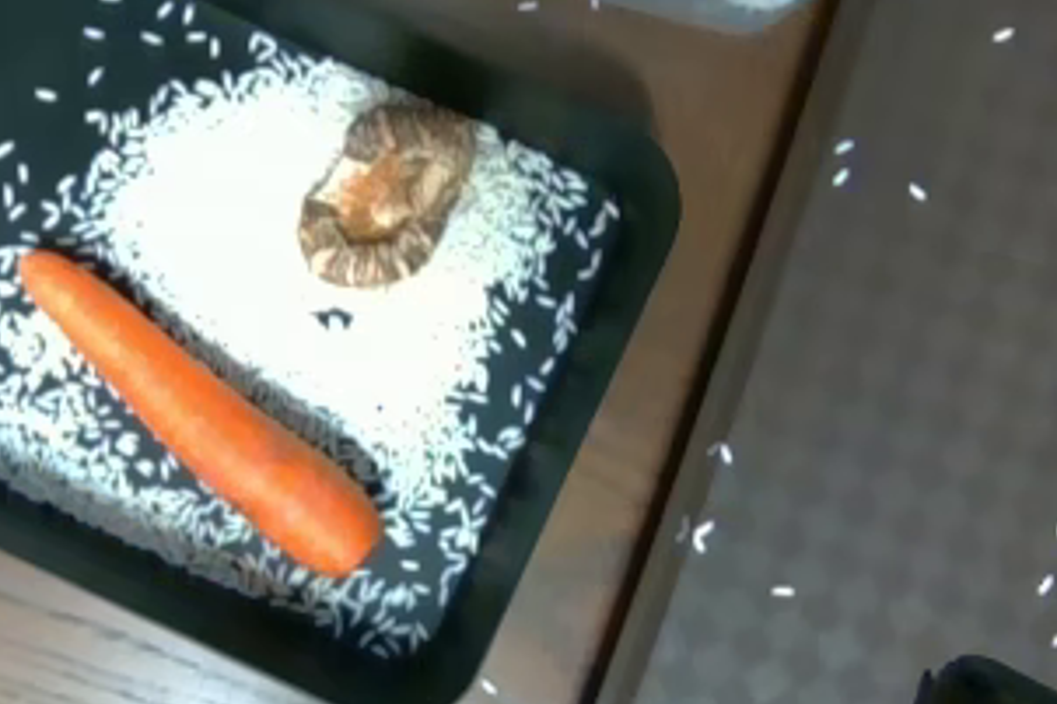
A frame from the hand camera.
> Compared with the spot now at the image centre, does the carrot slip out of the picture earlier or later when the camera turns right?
earlier
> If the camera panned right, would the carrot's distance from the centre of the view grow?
yes
